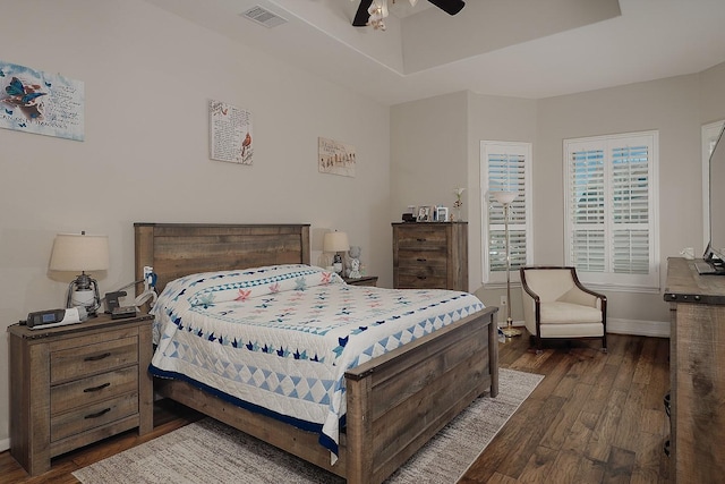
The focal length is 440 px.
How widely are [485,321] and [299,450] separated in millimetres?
1613

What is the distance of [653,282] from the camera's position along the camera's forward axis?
4.89m

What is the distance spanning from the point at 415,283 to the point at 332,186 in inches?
56.6

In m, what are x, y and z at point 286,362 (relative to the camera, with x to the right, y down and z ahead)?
(-0.37, 0.58, 2.12)

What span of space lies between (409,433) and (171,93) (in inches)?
116

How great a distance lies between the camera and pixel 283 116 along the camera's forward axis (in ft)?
14.0

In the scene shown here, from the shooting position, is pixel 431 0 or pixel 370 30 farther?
pixel 370 30

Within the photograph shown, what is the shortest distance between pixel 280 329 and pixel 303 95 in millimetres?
2994

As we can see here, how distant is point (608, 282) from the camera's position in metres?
5.11

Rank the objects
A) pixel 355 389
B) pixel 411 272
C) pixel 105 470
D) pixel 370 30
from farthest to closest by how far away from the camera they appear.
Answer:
1. pixel 411 272
2. pixel 370 30
3. pixel 105 470
4. pixel 355 389

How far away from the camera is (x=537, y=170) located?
5492 mm

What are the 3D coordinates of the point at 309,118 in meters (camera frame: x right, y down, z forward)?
(-0.55, -1.29, 4.56)

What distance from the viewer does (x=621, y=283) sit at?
5.04m

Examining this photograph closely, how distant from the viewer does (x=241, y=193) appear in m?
3.88

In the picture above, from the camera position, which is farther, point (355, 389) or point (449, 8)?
point (449, 8)

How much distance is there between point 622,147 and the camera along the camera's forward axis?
500cm

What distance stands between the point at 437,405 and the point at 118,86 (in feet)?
9.76

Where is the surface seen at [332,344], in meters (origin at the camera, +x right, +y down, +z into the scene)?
(-0.14, 0.47, 2.01)

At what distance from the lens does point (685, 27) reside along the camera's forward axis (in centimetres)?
356

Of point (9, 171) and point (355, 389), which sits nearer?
point (355, 389)

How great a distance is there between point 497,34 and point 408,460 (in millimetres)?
3611

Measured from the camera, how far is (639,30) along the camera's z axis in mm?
3613

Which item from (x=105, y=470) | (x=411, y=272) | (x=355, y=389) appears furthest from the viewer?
(x=411, y=272)
